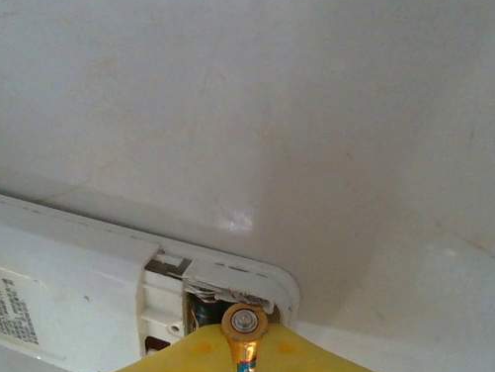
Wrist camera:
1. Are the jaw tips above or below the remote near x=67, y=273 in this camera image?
below
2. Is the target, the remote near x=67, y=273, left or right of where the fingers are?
left
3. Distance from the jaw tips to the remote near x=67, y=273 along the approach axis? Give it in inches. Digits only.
0.4
